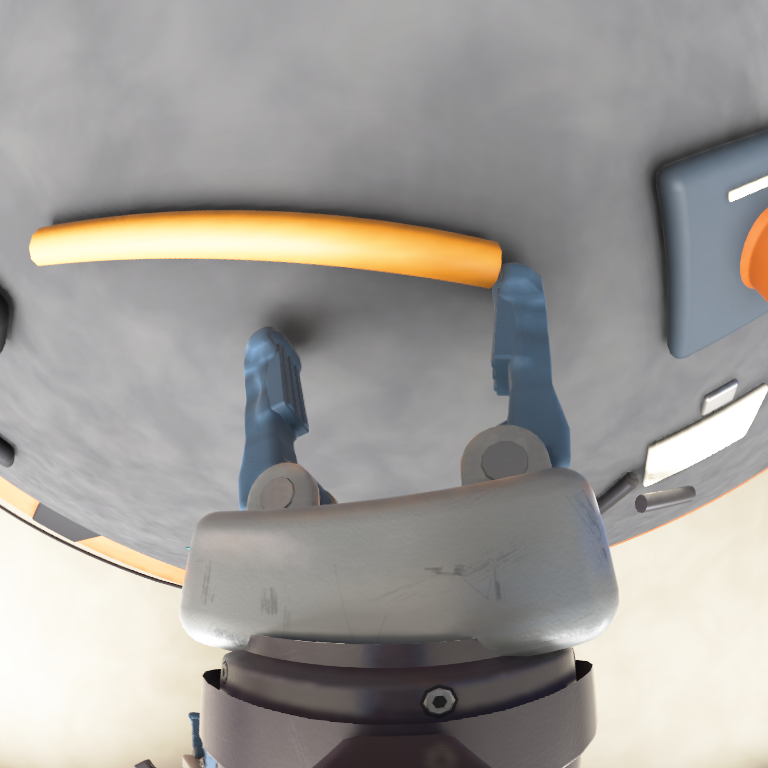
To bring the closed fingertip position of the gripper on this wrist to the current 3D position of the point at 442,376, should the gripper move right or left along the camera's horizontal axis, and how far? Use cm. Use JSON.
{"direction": "right", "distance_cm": 2.5}

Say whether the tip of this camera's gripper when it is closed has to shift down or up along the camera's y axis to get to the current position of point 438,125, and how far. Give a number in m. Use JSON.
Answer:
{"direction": "up", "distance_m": 0.049}

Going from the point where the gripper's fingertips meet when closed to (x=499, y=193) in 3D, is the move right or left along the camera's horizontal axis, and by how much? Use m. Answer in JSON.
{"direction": "right", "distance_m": 0.035}

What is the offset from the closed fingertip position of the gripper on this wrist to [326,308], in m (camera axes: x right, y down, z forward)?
(-0.023, -0.005, 0.007)

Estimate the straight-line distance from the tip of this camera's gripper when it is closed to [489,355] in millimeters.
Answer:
52

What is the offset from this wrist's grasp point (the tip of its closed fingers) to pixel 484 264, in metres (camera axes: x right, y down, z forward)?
(0.028, -0.012, -0.024)

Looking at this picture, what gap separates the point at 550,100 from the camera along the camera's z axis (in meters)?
0.07

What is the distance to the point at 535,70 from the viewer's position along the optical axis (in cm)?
6.3

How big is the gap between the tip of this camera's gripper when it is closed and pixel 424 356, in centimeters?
3.2

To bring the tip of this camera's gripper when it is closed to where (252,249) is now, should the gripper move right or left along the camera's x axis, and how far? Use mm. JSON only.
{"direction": "left", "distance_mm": 39}

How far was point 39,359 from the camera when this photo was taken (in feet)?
0.45

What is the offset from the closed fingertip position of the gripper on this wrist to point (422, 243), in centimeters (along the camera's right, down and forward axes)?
(0.9, -1.7, -2.6)

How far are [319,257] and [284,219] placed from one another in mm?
15

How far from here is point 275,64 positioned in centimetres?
6.3

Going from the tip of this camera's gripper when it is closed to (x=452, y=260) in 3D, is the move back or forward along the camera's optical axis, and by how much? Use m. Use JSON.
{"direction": "back", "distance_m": 0.024}

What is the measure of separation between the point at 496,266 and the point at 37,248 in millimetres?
165

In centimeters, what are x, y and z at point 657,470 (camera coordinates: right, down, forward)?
(24.1, 7.6, 23.6)

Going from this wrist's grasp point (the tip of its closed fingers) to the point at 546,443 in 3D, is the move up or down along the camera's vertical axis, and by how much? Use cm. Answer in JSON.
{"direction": "down", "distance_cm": 3.6}

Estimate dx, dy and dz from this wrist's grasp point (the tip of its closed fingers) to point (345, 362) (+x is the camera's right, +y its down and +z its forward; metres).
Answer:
(-0.018, 0.014, 0.028)
